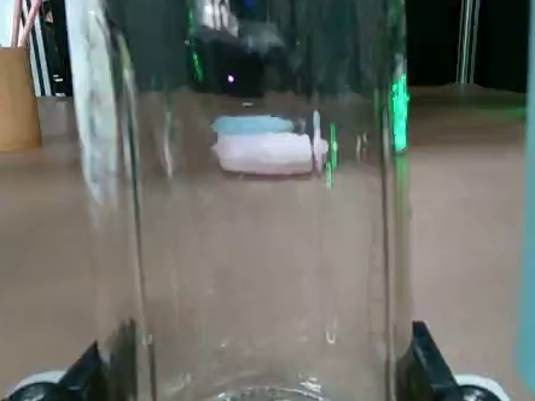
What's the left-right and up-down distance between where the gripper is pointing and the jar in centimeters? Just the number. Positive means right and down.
[-0.2, -9.0]
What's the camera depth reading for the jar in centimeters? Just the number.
9.1
